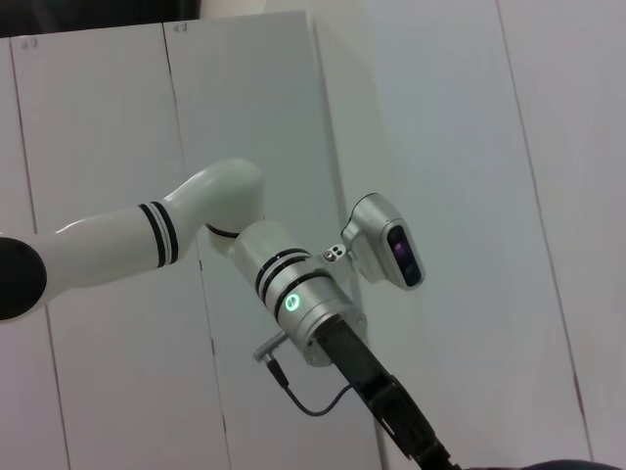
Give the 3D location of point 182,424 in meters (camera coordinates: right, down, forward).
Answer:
(-0.300, 0.410, 1.305)

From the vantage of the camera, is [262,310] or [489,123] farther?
[262,310]

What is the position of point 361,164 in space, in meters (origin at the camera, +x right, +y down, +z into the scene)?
(0.088, -0.154, 1.241)

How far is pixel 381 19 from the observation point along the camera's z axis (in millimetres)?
1051

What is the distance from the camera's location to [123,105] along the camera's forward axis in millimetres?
1384

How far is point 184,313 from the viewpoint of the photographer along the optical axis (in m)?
1.334

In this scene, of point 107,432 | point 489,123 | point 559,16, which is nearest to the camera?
point 559,16

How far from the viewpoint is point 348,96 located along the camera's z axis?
4.154ft

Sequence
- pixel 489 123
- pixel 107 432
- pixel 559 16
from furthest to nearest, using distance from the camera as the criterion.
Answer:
pixel 107 432 → pixel 489 123 → pixel 559 16

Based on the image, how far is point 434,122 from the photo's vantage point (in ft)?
3.008

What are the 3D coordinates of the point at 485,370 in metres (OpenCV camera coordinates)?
(0.243, 0.195, 0.873)

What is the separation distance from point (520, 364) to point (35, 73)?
121.1 centimetres

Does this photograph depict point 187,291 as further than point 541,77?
Yes

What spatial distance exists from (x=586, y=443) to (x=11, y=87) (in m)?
1.331

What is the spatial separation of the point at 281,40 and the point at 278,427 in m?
0.928

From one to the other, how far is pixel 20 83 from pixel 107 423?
783 millimetres

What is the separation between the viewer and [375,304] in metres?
1.278

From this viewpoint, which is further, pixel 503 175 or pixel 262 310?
pixel 262 310

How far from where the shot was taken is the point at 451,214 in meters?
0.906

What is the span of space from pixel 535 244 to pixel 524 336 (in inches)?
5.08

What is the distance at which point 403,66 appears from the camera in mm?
995

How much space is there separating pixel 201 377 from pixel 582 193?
0.947 m

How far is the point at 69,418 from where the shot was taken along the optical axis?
1279 millimetres
